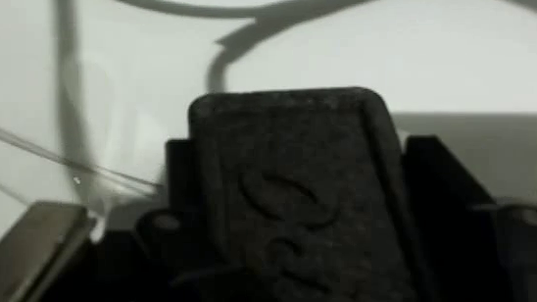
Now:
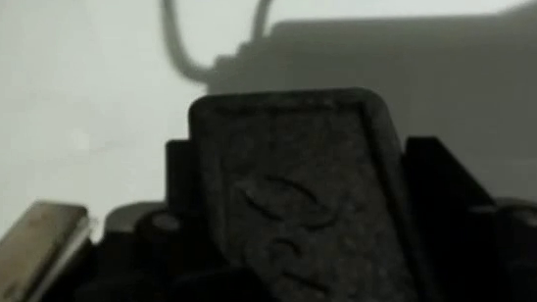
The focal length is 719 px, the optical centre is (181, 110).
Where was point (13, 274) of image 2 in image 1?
on the gripper
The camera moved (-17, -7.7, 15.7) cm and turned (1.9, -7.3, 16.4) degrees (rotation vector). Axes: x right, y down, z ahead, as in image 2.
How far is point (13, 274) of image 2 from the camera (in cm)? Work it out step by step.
Same point in image 1: it moves with the camera, so can't triangulate
Estimated depth: about 10.6 cm
